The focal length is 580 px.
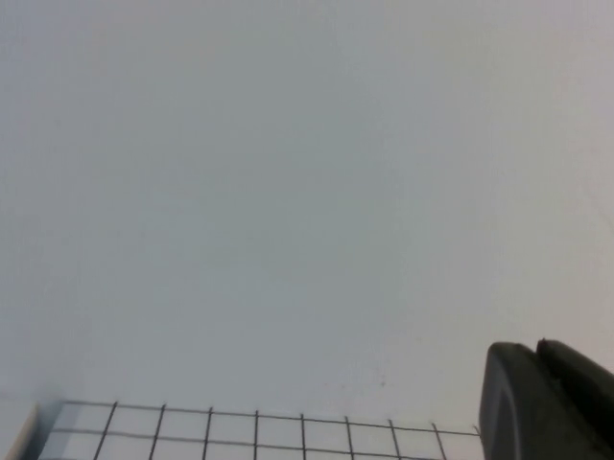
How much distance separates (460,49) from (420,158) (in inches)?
3.75

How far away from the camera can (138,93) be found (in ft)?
1.588

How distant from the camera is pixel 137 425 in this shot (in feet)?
1.956

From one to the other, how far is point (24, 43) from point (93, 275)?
0.211 metres

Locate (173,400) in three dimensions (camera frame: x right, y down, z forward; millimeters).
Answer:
(-143, 173, 615)

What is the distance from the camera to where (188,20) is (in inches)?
18.20

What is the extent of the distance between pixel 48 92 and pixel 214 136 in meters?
0.137

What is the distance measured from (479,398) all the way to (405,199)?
0.252 metres

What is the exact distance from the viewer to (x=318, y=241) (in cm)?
55.0

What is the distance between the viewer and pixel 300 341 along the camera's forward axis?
59.6 centimetres

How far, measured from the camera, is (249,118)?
492 millimetres

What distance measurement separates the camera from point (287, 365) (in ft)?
1.992

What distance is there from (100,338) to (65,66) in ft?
0.861

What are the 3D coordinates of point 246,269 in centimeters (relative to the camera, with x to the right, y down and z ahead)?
(-6.1, 3.3, 55.8)

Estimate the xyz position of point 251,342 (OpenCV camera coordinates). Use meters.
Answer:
(-0.058, 0.109, 0.593)

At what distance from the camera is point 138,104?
0.488m

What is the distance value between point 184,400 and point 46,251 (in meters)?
0.208

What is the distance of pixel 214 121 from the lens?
0.495 m
